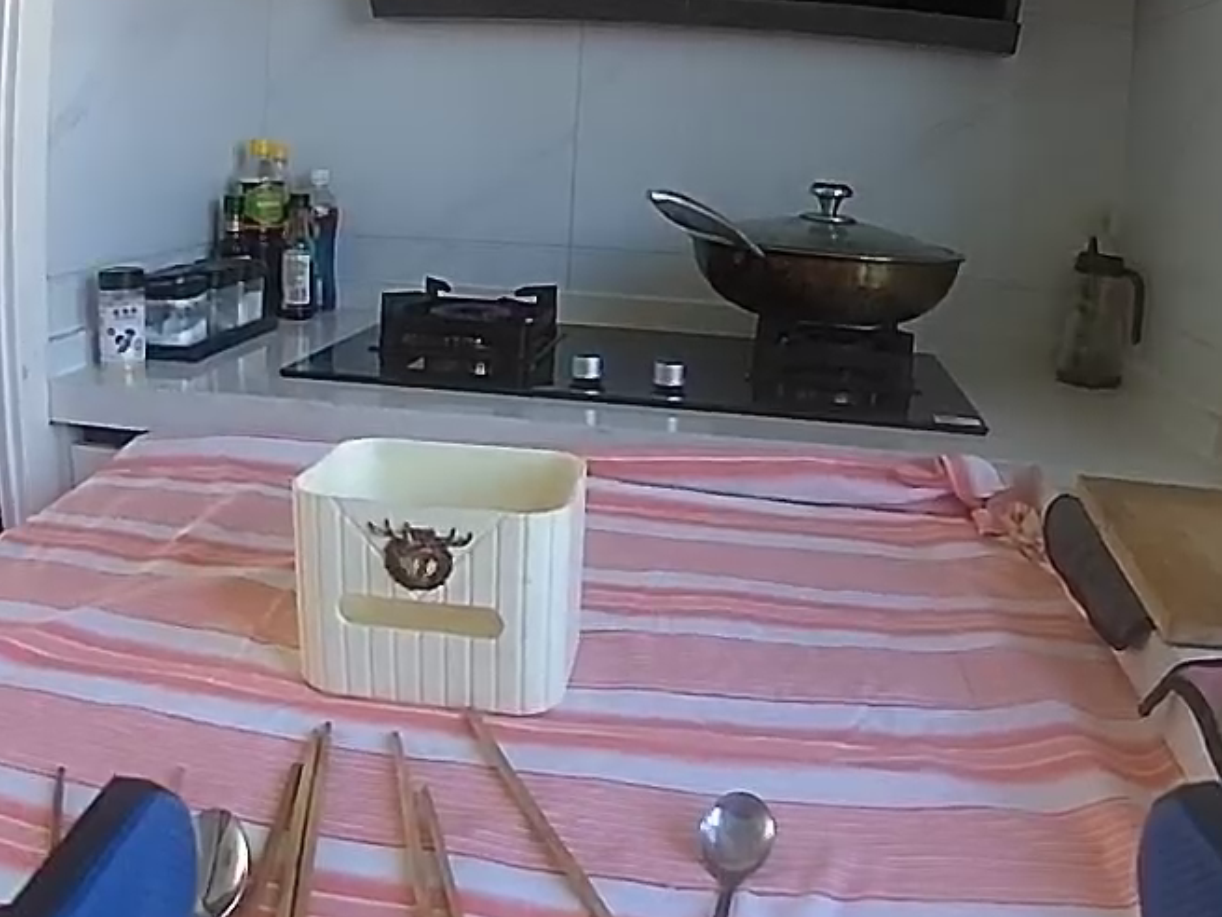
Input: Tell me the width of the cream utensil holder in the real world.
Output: Maybe 16.5 cm.
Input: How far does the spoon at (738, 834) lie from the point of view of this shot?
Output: It's roughly 51.9 cm from the lens.
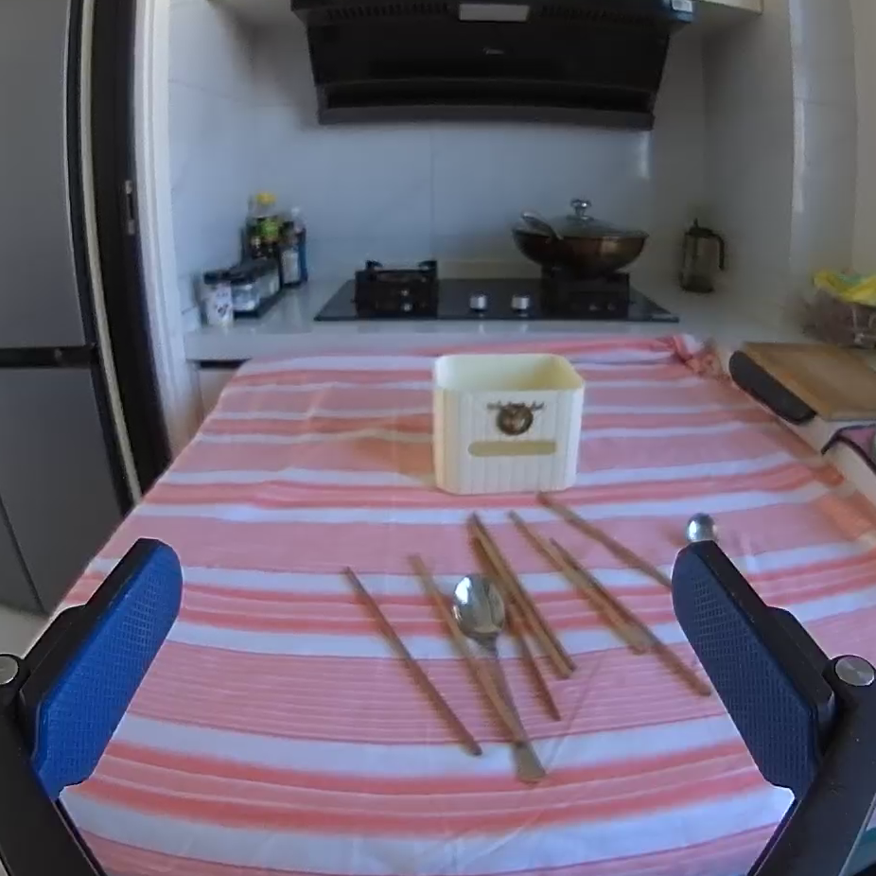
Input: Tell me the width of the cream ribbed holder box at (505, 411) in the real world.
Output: Maybe 15.9 cm.
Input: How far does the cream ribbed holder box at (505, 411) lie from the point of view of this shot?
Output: It's roughly 61.0 cm from the lens.
